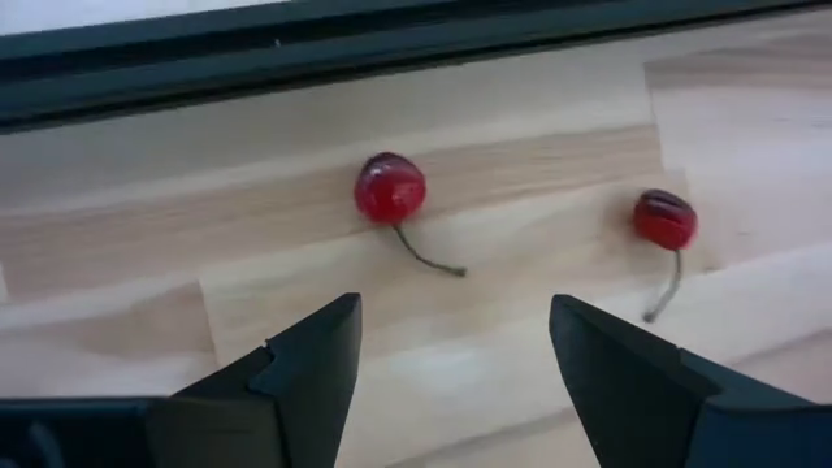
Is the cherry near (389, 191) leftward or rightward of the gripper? left
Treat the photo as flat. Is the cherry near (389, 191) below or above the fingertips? above
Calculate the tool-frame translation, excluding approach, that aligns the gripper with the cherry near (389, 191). left 2.0 cm, then up 2.4 cm
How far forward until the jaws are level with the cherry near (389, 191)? 3.4 cm
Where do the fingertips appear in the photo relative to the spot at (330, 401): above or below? above
